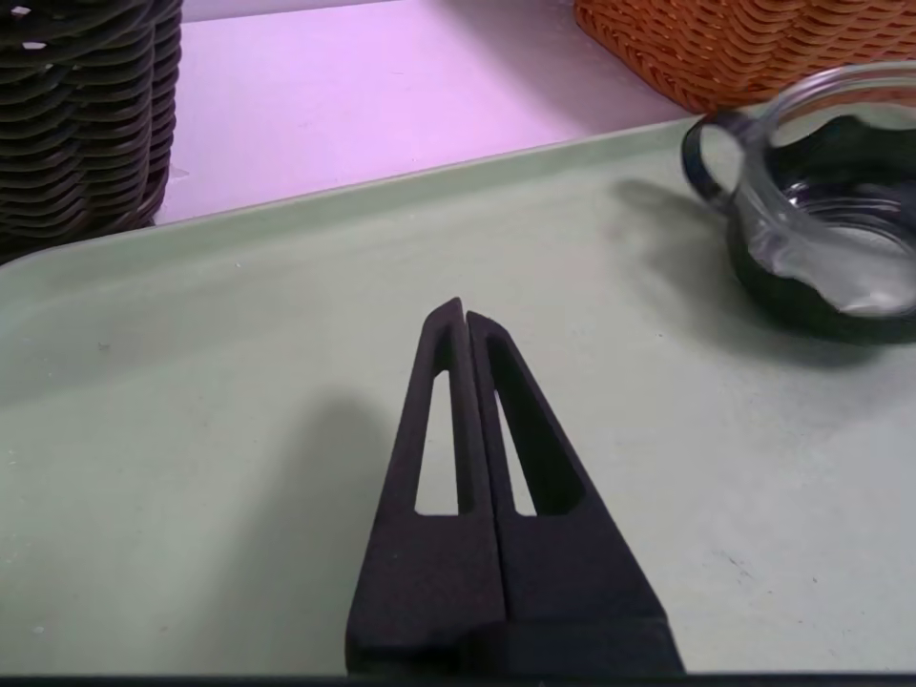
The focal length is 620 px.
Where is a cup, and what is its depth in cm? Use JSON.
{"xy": [872, 208], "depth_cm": 19.1}
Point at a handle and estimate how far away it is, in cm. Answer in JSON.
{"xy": [728, 120], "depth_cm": 19.2}
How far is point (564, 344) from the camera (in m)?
0.181
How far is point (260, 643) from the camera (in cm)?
12.4
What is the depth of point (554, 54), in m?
0.304
